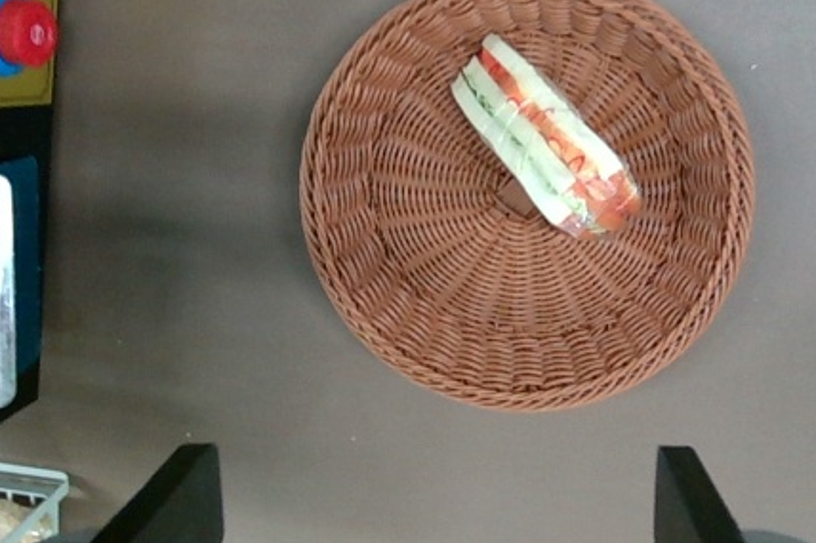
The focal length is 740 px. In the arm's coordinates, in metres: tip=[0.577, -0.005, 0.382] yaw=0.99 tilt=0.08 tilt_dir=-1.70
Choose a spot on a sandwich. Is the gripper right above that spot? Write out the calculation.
Sandwich: at (542, 143)
Going straight down, the gripper lands at: (513, 191)
Gap right in the image ~ 0.021 m
Gap up in the image ~ 0.041 m
Image right, in the arm's axes = (cos(yaw), sin(yaw)) = (cos(0.99), sin(0.99)) = (0.549, 0.836)
Image up, in the arm's axes = (-sin(yaw), cos(yaw)) = (-0.836, 0.549)
Move = gap right * image right + gap up * image up = 0.021 * (0.549, 0.836) + 0.041 * (-0.836, 0.549) = (-0.023, 0.040) m
Goal = tip + move = (0.577, -0.005) + (-0.023, 0.040) = (0.554, 0.035) m
Length of the move = sqrt((-0.023)**2 + 0.040**2) = 0.046 m
Lined up (within 0.02 m)? 0.046 >= 0.02, so no
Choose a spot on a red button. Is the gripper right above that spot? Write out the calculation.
Red button: at (4, 29)
Going straight down, the gripper lands at: (513, 191)
Gap right in the image ~ -0.307 m
Gap up in the image ~ 0.111 m
Image right, in the arm's axes = (cos(yaw), sin(yaw)) = (cos(0.99), sin(0.99)) = (0.549, 0.836)
Image up, in the arm's axes = (-sin(yaw), cos(yaw)) = (-0.836, 0.549)
Move = gap right * image right + gap up * image up = -0.307 * (0.549, 0.836) + 0.111 * (-0.836, 0.549) = (-0.261, -0.196) m
Goal = tip + move = (0.577, -0.005) + (-0.261, -0.196) = (0.316, -0.201) m
Length of the move = sqrt((-0.261)**2 + (-0.196)**2) = 0.326 m
Lined up (within 0.02 m)? 0.326 >= 0.02, so no
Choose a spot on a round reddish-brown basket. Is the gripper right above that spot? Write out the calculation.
Round reddish-brown basket: at (382, 269)
Going straight down, the gripper lands at: (513, 191)
Gap right in the image ~ -0.096 m
Gap up in the image ~ -0.058 m
Image right, in the arm's axes = (cos(yaw), sin(yaw)) = (cos(0.99), sin(0.99)) = (0.549, 0.836)
Image up, in the arm's axes = (-sin(yaw), cos(yaw)) = (-0.836, 0.549)
Move = gap right * image right + gap up * image up = -0.096 * (0.549, 0.836) + (-0.058) * (-0.836, 0.549) = (-0.004, -0.112) m
Goal = tip + move = (0.577, -0.005) + (-0.004, -0.112) = (0.573, -0.117) m
Length of the move = sqrt((-0.004)**2 + (-0.112)**2) = 0.112 m
Lined up (within 0.02 m)? 0.112 >= 0.02, so no
